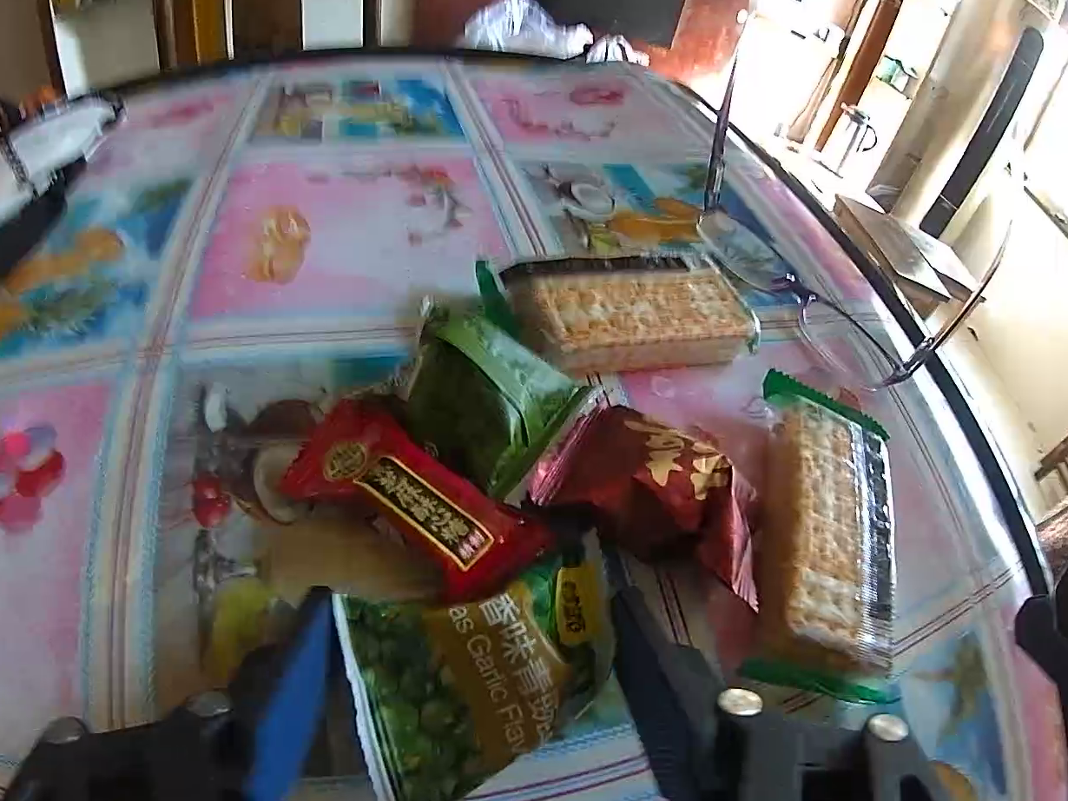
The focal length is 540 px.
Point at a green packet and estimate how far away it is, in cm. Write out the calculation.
Location: (487, 393)
Edges: (418, 348), (546, 446)
Apparent size = √((546 − 418)² + (446 − 348)²) = 161 px
Physical size ≈ 4.2 cm
Depth = focal length × physical size / apparent size = 540 × 4.2 / 161 = 14.1 cm
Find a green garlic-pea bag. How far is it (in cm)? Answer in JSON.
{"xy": [478, 680], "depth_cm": 10.0}
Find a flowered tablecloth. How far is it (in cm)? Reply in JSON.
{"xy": [348, 237], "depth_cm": 20.3}
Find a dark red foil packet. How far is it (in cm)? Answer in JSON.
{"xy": [652, 480], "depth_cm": 12.3}
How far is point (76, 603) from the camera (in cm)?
11.2
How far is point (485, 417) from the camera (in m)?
0.133
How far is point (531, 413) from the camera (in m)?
0.140
